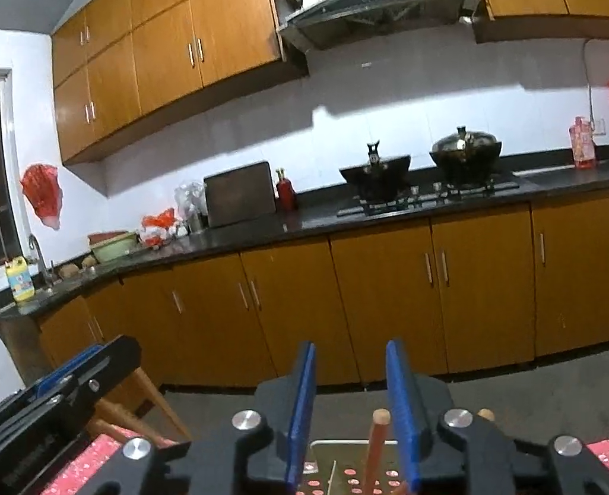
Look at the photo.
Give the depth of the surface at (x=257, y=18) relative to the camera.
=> 1.41m
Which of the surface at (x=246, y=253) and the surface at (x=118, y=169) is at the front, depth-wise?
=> the surface at (x=246, y=253)
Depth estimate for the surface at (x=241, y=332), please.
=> 1.59m
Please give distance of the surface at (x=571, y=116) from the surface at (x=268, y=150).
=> 1.64m
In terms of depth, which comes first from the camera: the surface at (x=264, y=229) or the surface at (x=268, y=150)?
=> the surface at (x=264, y=229)
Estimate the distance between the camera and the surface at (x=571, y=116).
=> 1.41m
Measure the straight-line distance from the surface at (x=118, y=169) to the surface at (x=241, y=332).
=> 1.57m
